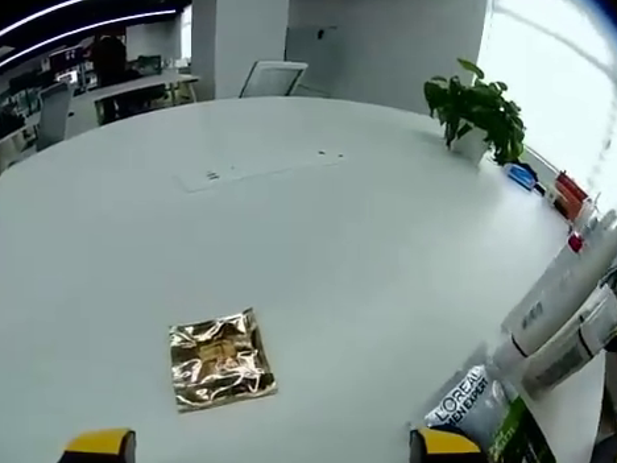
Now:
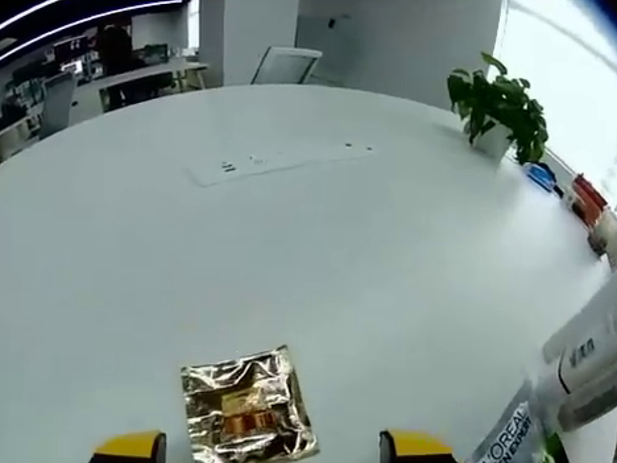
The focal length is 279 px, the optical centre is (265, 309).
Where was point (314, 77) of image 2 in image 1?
[302, 87]
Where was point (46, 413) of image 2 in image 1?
[55, 369]
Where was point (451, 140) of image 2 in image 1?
[430, 145]
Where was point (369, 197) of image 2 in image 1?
[335, 196]
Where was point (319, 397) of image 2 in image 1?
[282, 354]
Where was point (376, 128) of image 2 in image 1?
[352, 136]
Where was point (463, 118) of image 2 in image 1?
[442, 123]
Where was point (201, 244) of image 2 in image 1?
[187, 237]
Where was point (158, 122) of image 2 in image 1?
[152, 134]
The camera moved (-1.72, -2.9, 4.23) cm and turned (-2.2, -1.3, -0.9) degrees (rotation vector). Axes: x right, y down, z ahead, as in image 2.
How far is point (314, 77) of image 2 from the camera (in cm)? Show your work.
Same point in image 1: (302, 87)
Lens distortion: too large to triangulate
Depth: about 233.6 cm
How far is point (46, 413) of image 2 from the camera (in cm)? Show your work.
Same point in image 1: (55, 369)
Lens distortion: too large to triangulate
Depth: about 12.7 cm
